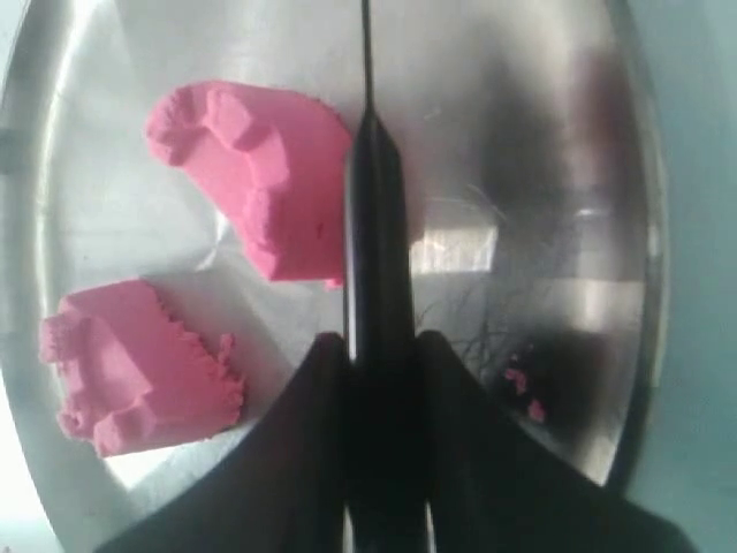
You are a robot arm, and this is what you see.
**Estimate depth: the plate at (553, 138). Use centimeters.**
12.3

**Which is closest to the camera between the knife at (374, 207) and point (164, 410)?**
knife at (374, 207)

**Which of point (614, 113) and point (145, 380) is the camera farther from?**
point (145, 380)

